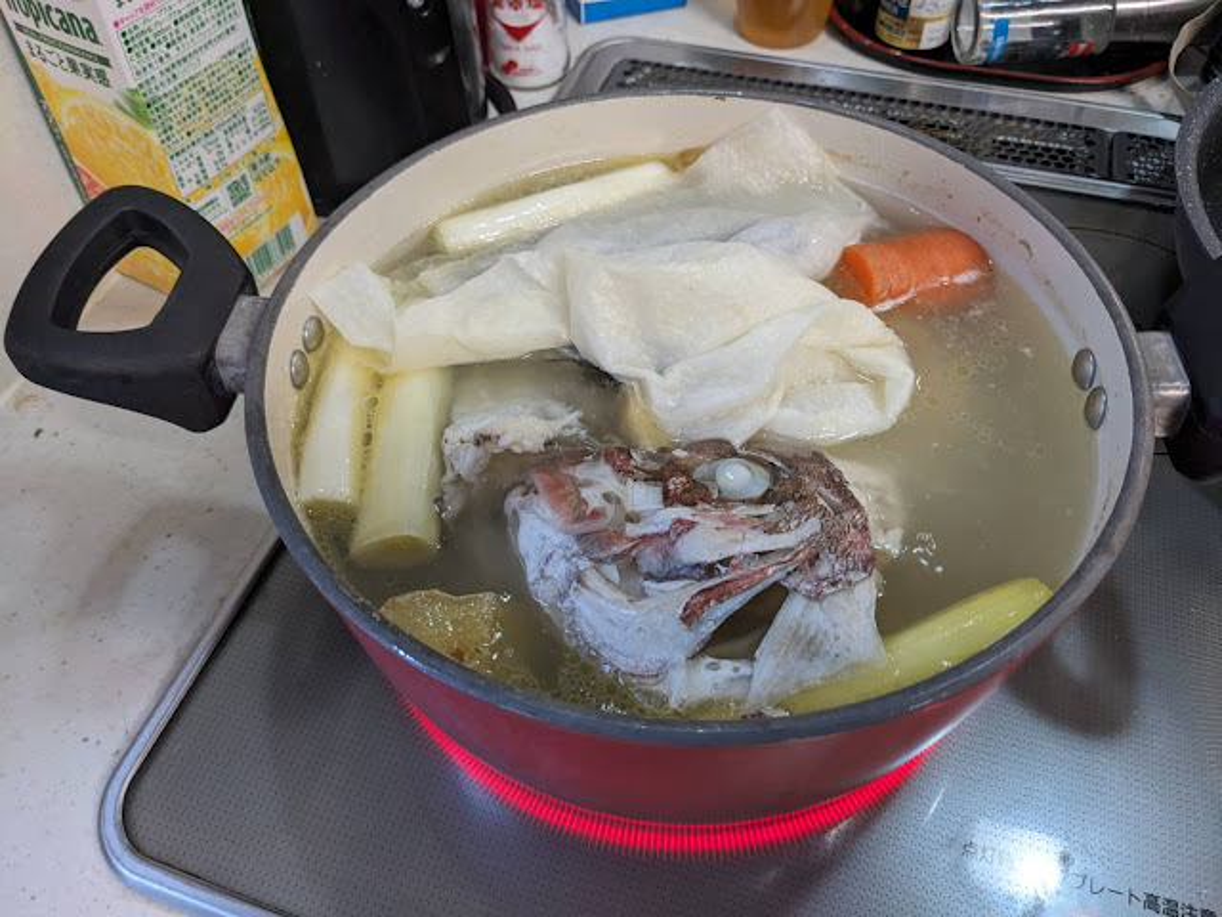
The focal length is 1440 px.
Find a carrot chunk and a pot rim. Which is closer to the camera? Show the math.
Carrot chunk: pixel (913, 270), depth ≈ 49.9 cm
Pot rim: pixel (705, 732), depth ≈ 33.2 cm
Compare the depths: 33.2 < 49.9
Answer: pot rim
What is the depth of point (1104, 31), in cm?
61.9
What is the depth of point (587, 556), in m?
0.41
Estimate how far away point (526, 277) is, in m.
0.48
